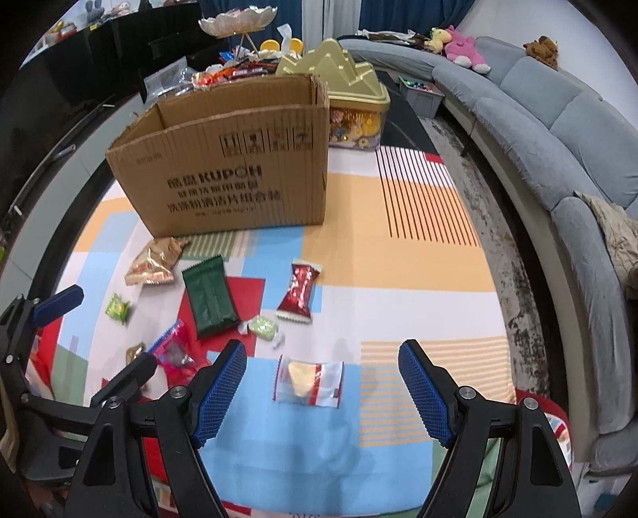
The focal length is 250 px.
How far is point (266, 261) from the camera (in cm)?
27.2
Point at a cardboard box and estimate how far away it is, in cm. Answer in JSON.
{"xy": [233, 155], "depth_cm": 19.3}
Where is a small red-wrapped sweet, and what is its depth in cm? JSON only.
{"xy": [295, 305], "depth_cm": 23.1}
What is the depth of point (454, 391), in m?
0.073
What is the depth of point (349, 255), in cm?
27.9
